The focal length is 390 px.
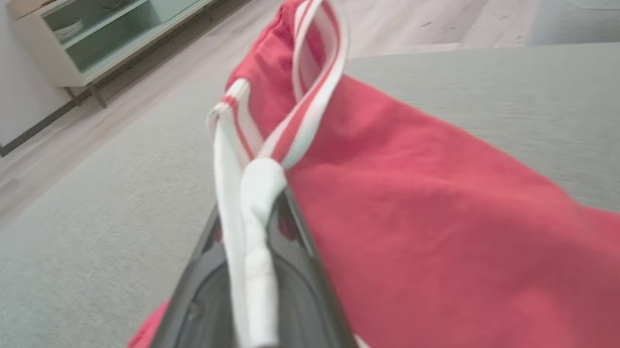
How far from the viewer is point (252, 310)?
7.3cm

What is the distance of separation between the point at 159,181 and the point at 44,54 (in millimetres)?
1830

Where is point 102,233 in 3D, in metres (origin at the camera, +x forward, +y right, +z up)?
(0.300, -0.168, -0.049)

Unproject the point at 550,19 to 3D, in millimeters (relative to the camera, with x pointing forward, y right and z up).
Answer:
(472, 269, 175)

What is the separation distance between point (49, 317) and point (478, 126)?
307mm

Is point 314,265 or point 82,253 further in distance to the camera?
point 82,253

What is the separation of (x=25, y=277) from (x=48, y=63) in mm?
1843

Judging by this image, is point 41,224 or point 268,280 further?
point 41,224

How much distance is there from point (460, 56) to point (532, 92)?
91mm

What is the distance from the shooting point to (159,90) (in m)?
1.702

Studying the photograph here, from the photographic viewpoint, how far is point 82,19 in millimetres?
1722

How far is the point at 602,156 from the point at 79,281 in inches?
12.68

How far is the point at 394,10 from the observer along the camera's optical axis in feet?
4.893

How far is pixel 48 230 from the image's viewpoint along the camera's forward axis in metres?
0.341

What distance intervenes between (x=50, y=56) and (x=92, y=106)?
31.5cm

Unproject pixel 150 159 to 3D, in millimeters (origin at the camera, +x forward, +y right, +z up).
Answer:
(374, -160, 14)

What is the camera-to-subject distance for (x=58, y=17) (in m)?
1.636

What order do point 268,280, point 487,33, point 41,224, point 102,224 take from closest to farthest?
point 268,280 < point 102,224 < point 41,224 < point 487,33

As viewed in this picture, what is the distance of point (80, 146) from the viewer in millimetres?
1523

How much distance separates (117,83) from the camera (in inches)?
80.68

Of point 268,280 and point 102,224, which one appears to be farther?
point 102,224

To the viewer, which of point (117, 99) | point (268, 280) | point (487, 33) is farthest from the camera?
point (117, 99)

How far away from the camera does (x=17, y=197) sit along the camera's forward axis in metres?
1.344
